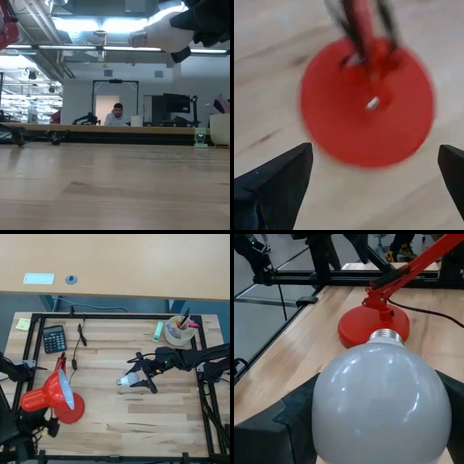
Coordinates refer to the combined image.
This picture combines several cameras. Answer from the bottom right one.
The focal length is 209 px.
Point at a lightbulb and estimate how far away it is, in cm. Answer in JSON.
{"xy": [378, 403], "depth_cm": 7.3}
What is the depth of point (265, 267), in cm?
69.3
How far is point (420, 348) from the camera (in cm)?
38.1
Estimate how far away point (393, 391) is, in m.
0.074
